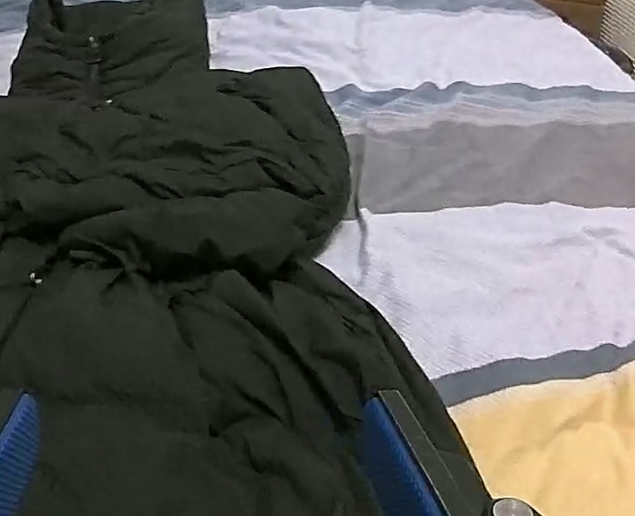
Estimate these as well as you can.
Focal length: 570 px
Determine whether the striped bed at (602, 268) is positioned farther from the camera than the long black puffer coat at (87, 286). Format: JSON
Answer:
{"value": true}
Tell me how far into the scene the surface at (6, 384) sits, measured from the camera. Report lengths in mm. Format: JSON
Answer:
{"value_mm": 296}
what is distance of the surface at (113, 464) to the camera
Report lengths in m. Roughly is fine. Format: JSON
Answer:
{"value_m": 0.26}
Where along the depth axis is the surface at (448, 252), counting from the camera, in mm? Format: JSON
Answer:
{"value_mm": 474}
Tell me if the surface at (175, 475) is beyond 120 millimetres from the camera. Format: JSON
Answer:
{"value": true}
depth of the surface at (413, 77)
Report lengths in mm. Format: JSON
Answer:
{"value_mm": 732}
